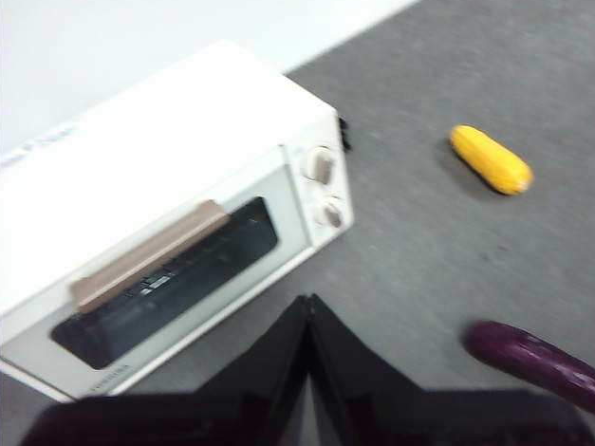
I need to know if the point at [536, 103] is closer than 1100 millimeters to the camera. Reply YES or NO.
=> YES
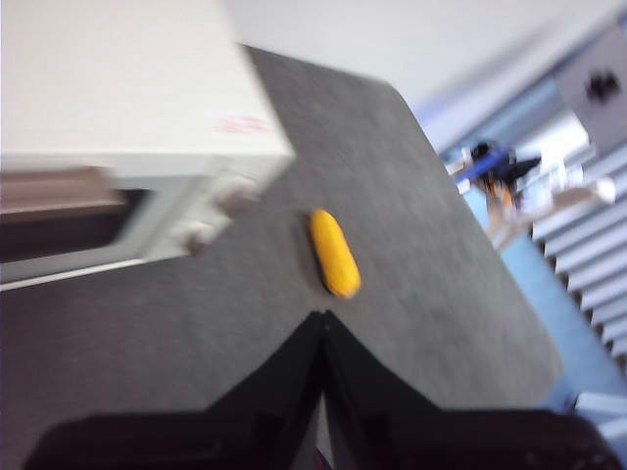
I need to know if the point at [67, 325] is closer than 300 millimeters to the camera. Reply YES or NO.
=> NO
